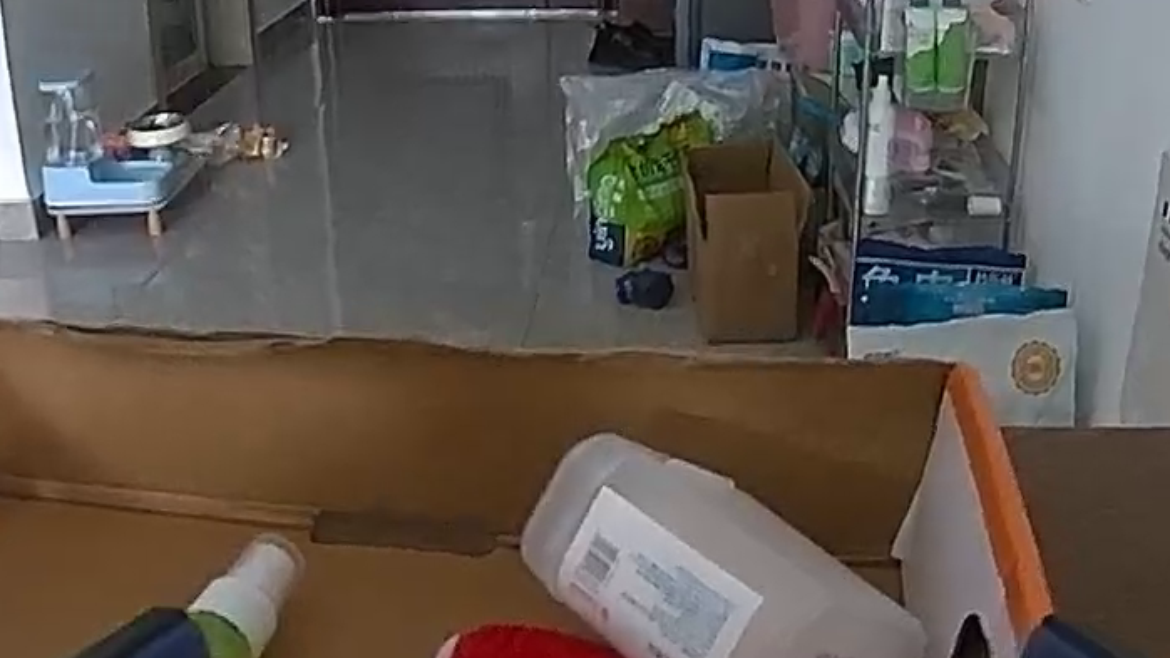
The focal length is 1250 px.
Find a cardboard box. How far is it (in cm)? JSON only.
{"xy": [750, 203], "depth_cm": 203.6}
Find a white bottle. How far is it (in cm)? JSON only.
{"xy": [760, 635], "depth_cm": 25.4}
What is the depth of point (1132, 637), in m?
0.326
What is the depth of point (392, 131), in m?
3.264
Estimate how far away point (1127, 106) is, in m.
1.368
